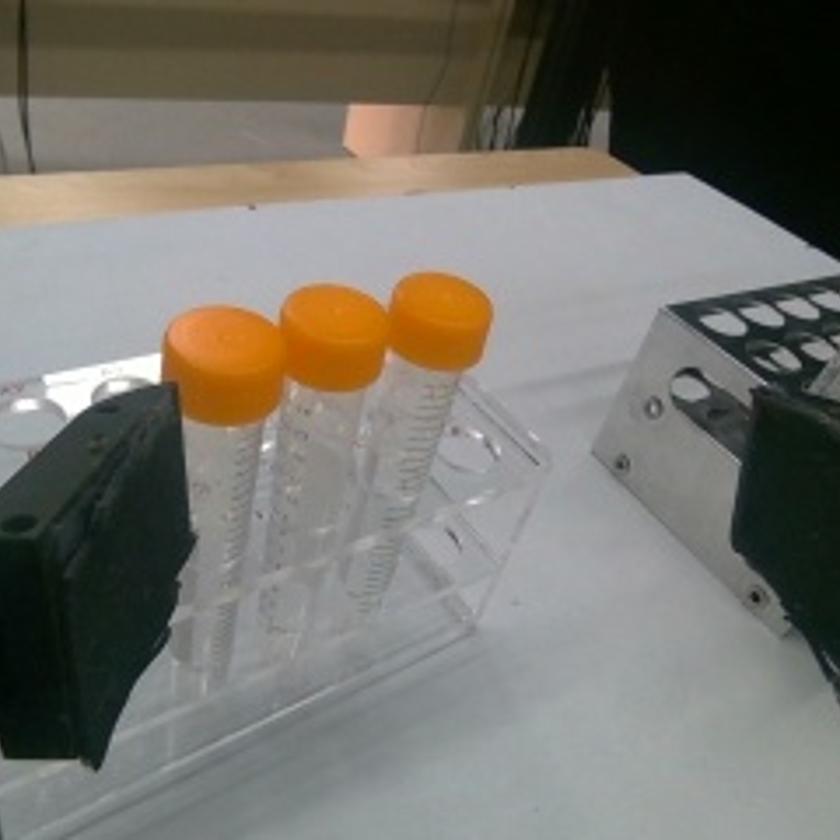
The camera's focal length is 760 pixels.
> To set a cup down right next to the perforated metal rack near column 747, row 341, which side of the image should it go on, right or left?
right
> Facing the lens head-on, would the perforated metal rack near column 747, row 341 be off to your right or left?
left
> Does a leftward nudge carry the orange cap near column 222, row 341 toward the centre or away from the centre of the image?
away from the centre
